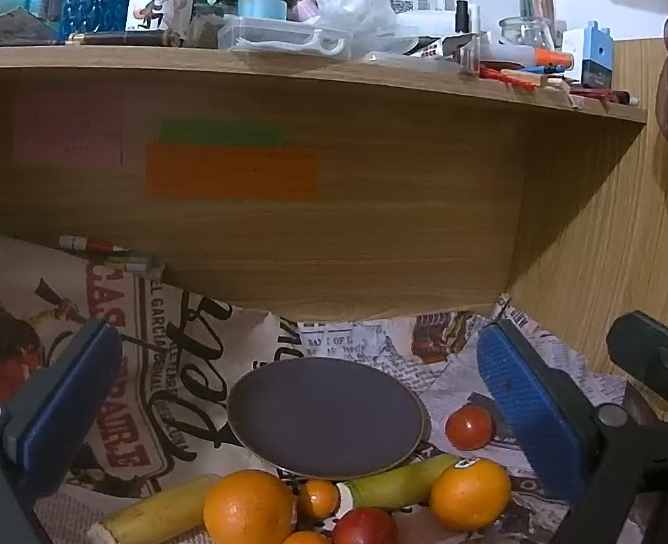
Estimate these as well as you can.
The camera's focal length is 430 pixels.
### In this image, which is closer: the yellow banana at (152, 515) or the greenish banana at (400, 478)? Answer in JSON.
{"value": "yellow banana"}

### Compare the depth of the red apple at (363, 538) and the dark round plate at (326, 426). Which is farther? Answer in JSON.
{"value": "dark round plate"}

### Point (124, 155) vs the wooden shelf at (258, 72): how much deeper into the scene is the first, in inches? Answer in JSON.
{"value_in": 7.2}

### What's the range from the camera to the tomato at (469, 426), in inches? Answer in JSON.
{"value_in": 15.1}

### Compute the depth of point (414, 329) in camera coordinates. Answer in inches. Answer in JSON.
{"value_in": 23.9}

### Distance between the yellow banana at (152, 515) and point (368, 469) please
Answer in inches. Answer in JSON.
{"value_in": 7.1}

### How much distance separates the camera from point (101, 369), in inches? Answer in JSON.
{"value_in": 3.6}

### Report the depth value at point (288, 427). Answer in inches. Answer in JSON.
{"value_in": 15.9}

